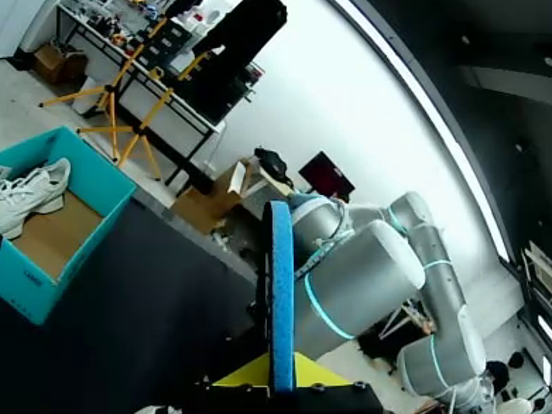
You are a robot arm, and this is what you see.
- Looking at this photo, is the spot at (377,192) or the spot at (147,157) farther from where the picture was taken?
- The spot at (377,192)
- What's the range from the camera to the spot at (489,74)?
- Approx. 6.4 ft
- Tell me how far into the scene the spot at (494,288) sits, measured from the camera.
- Approx. 12.6 ft
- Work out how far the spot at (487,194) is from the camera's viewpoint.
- Approx. 9.9 ft
